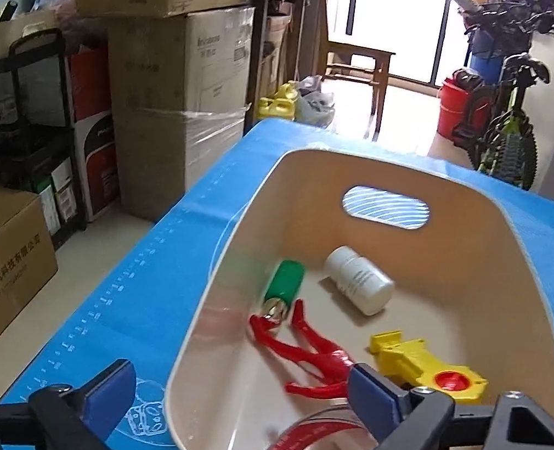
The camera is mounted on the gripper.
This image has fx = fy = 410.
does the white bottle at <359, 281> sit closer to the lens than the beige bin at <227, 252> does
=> No.
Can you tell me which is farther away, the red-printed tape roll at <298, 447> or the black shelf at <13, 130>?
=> black shelf
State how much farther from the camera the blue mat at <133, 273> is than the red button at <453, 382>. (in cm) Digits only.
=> 13.5
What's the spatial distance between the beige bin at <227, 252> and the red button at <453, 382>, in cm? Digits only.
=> 16.4
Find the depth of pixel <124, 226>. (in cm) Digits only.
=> 115.8
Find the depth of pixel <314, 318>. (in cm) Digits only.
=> 34.0
